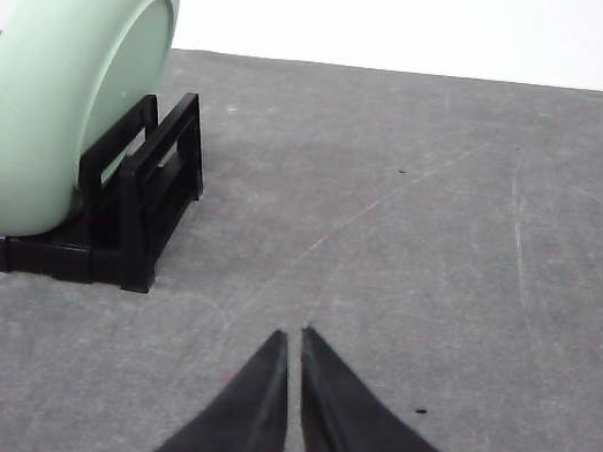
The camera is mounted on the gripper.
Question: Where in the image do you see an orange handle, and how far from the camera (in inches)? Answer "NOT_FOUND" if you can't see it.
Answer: NOT_FOUND

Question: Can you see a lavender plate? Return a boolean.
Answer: False

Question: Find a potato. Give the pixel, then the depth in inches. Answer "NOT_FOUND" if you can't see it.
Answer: NOT_FOUND

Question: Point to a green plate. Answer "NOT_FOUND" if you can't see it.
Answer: 70,84

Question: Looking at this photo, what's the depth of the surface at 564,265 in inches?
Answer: It's 13.8 in away.

